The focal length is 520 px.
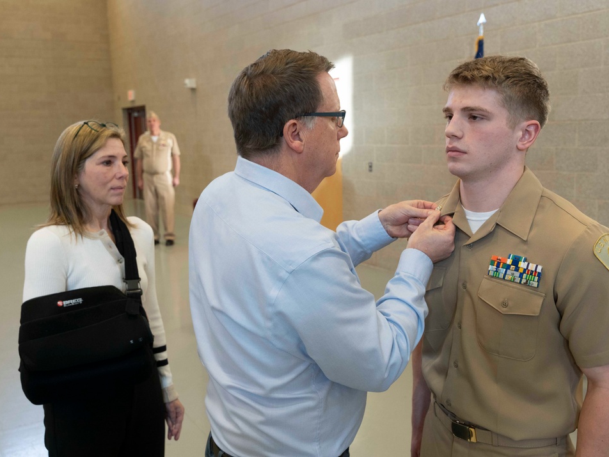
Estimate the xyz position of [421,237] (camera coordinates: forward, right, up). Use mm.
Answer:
(1324, 299, -22)

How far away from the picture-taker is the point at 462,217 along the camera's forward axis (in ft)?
4.71

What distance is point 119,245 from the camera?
1799 mm

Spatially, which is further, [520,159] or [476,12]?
[476,12]

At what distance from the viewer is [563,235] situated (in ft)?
4.03

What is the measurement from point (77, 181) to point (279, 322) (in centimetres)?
111

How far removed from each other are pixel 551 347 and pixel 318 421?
0.60m

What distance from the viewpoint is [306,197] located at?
1.20 m

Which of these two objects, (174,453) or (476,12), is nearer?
(174,453)

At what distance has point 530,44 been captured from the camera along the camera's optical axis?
431 cm

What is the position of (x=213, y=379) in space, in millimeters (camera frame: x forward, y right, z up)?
(1250, -219, -365)

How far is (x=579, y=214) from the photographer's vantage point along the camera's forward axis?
1.27 meters

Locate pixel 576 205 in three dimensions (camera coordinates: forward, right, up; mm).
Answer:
(4138, 2183, 187)

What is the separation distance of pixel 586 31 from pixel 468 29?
3.66 feet

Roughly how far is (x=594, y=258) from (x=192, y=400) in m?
2.72

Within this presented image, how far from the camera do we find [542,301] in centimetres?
124

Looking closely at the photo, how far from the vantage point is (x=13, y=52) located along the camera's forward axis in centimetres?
1238

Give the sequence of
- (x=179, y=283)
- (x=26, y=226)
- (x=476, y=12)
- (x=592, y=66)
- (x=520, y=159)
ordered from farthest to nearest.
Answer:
1. (x=26, y=226)
2. (x=179, y=283)
3. (x=476, y=12)
4. (x=592, y=66)
5. (x=520, y=159)

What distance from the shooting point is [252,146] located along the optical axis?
3.96 ft

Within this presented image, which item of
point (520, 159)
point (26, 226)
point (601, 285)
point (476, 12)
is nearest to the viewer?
point (601, 285)

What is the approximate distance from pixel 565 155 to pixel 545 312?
135 inches

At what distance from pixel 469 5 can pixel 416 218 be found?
3.94 metres

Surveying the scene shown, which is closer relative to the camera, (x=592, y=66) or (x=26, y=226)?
(x=592, y=66)
